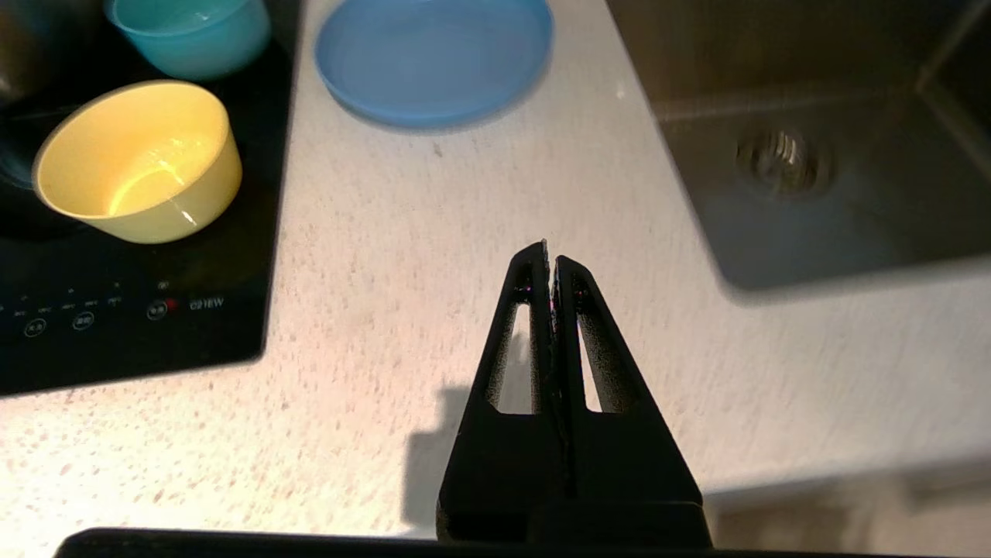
The camera is separated from the yellow bowl by 15.0in.
The camera is separated from the black cooktop by 13.0in.
The true width of the yellow bowl is 4.9in.
